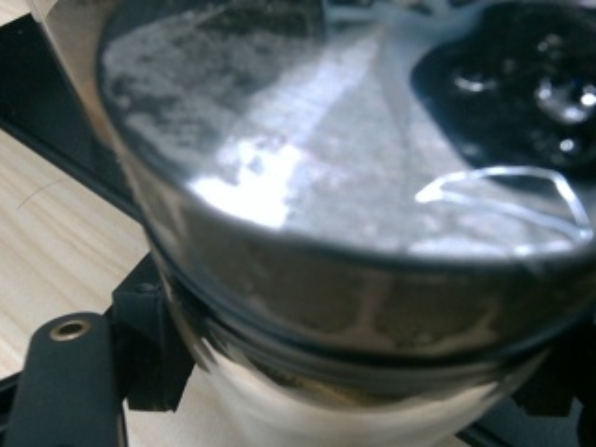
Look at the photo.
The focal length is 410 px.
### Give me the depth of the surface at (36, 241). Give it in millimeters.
199 millimetres.

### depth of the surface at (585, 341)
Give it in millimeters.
71 millimetres.

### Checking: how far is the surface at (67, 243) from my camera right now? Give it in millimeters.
198 millimetres.

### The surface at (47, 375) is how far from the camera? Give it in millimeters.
54 millimetres.

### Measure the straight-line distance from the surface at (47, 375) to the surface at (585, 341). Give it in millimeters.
86 millimetres.

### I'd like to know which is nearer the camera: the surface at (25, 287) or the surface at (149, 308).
The surface at (149, 308).

